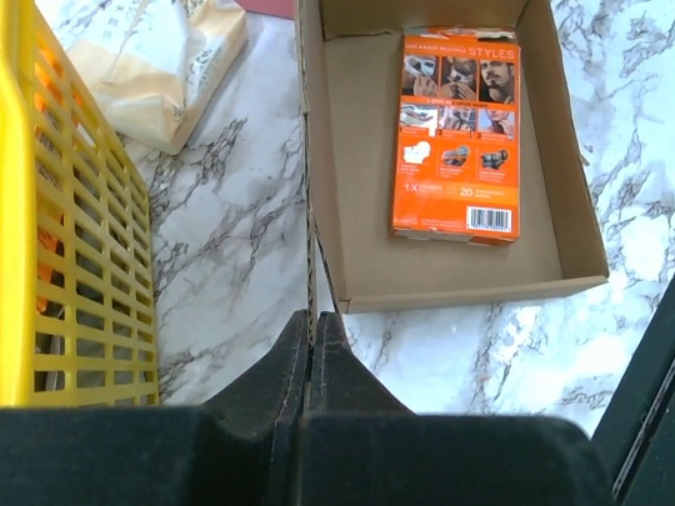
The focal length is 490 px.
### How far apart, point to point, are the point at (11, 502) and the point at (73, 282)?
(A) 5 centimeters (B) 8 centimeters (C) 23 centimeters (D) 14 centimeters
C

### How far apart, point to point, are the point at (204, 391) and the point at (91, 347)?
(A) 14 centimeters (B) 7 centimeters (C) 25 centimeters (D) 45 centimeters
A

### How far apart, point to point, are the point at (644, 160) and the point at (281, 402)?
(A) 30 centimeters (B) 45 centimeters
B

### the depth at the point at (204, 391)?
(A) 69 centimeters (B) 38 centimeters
B

